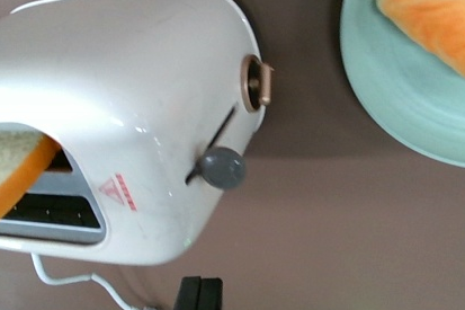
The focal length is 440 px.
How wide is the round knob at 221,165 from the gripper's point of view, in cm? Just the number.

2.3

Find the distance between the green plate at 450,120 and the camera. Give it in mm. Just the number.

303

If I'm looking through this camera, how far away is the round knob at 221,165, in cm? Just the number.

21.6

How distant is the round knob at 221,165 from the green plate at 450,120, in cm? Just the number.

18.4

